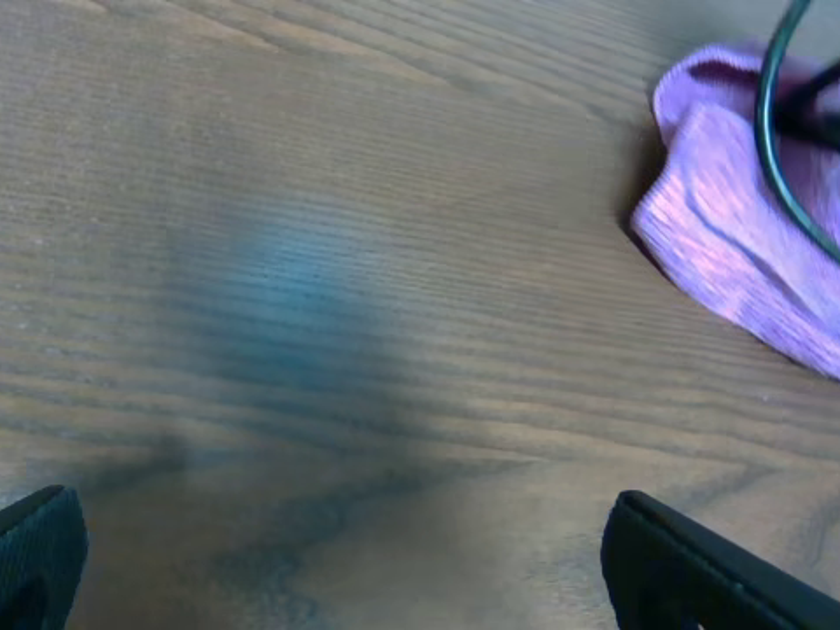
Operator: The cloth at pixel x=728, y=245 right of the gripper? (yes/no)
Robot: yes
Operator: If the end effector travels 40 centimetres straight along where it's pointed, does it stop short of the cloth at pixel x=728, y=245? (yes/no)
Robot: no
